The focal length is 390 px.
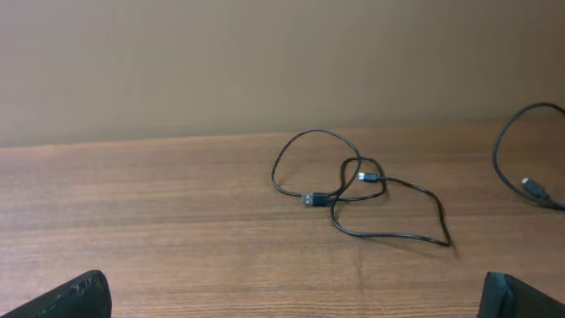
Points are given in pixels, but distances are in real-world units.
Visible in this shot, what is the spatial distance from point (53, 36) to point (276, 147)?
14.54 inches

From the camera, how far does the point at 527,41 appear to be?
1.865 feet

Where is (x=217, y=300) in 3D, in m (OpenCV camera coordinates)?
(-0.054, 0.118, 0.333)

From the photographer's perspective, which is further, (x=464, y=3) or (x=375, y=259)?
(x=464, y=3)

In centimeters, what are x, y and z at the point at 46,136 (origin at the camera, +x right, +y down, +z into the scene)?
(-39.1, -3.7, 66.3)

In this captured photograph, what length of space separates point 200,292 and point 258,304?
0.175 ft

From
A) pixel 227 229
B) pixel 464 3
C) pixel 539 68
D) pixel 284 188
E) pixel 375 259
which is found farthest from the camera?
pixel 539 68

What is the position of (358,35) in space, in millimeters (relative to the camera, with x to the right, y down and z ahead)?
(114, -185, 574)

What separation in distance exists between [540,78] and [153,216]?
0.604m

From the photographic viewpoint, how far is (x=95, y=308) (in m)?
0.091

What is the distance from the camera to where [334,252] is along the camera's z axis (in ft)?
1.224

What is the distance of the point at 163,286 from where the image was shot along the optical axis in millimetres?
353

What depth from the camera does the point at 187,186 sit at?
0.502m

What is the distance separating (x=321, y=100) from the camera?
2.044 ft

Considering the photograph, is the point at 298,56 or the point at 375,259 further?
the point at 298,56

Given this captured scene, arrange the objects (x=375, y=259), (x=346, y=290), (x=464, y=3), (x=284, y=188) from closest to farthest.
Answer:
(x=346, y=290), (x=375, y=259), (x=284, y=188), (x=464, y=3)

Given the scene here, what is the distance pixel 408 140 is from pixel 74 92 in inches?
20.65

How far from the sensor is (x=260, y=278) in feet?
1.152

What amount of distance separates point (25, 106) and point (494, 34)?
742 mm

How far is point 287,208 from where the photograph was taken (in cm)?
44.2

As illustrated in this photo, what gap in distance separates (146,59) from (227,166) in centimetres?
21.7

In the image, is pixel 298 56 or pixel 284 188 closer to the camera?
pixel 284 188

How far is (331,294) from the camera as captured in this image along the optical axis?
32.9 centimetres
